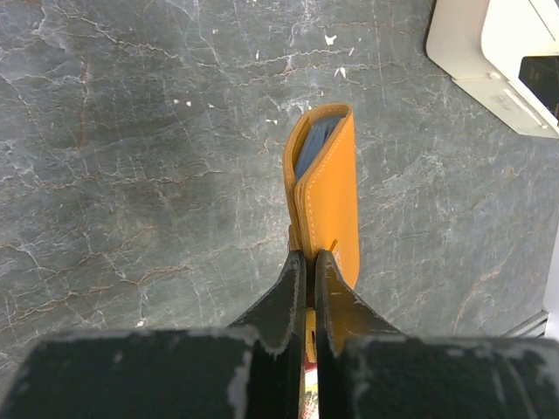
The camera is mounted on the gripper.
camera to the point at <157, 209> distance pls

Around 224 millimetres.

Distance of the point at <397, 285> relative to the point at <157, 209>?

Around 256 millimetres.

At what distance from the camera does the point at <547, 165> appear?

Around 559 millimetres.

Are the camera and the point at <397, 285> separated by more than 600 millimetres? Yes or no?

No.

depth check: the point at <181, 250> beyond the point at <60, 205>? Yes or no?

Yes.

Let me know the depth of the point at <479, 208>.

Around 448 millimetres.

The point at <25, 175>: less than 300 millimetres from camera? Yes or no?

Yes.

